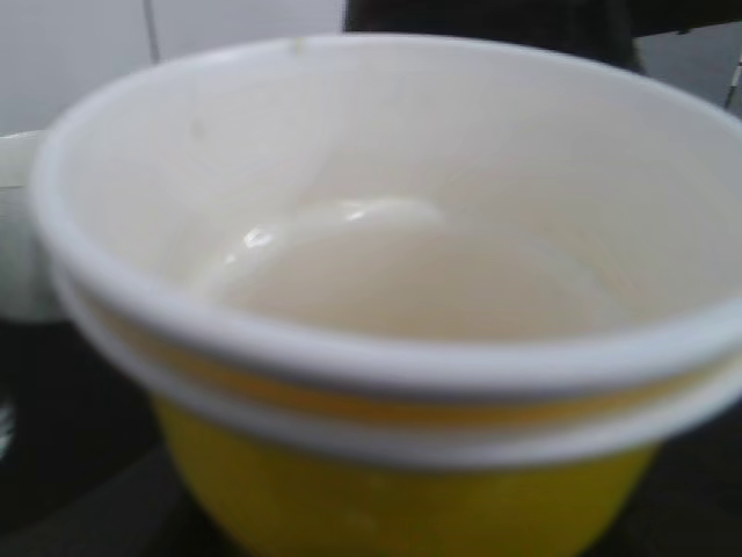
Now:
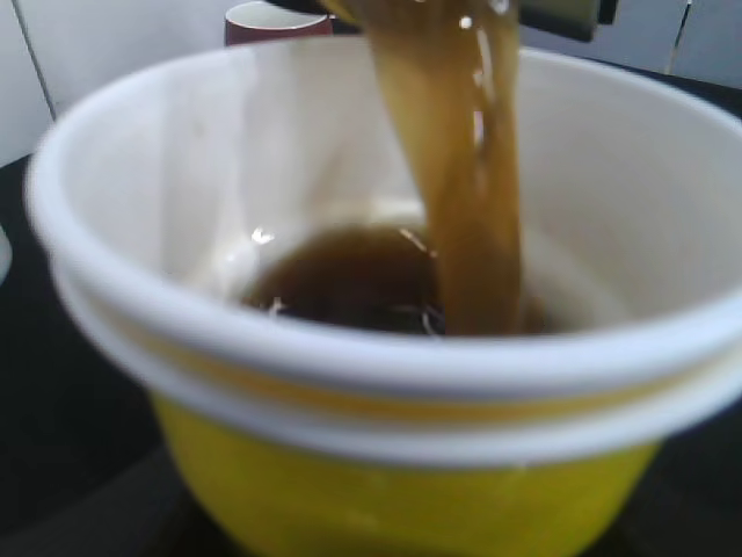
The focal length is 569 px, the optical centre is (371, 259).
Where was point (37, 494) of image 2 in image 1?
[102, 478]
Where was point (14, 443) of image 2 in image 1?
[79, 430]
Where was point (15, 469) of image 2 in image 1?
[80, 454]
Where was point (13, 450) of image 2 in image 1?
[78, 436]
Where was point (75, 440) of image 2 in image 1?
[136, 429]
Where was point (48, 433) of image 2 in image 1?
[110, 421]
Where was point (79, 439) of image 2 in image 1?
[139, 428]
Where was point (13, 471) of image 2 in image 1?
[78, 456]
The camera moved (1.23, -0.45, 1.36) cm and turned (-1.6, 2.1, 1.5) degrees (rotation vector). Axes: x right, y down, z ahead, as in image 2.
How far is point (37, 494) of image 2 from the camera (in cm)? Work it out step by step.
In image 1: (102, 478)
Lens distortion: small
With the camera's turn undone = (102, 478) rotated by (1.6, -2.1, -1.5) degrees = (85, 471)
Shift in x = 85 - 37 = 48 px
Pixels from centre = 85 - 371 = -286 px
Depth = (focal length × move right - pixels from centre × move ahead) / shift = (569 × 1.23 - (-286) × 1.36) / 48 = (699.87 - (-388.96)) / 48 = 1088.83 / 48 = 22.7 cm
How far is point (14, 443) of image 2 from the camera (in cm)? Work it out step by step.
In image 1: (79, 430)
Lens distortion: small
With the camera's turn undone = (79, 430) rotated by (1.6, -2.1, -1.5) degrees = (59, 424)
Shift in x = 59 - 14 = 45 px
Pixels from centre = 59 - 371 = -312 px
Depth = (focal length × move right - pixels from centre × move ahead) / shift = (569 × 1.23 - (-312) × 1.36) / 45 = (699.87 - (-424.32)) / 45 = 1124.19 / 45 = 25.0 cm
